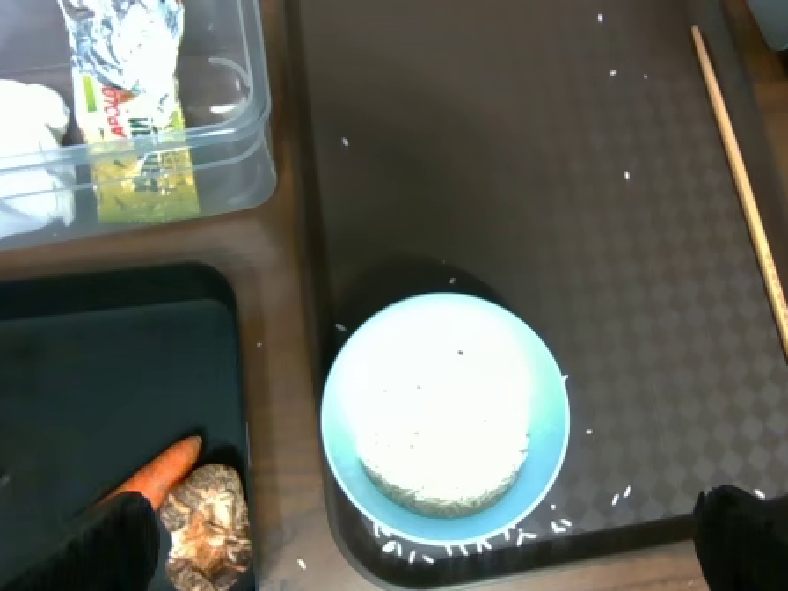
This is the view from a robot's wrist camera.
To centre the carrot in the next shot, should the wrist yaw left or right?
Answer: Left.
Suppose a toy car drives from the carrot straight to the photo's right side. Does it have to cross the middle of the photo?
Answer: Yes.
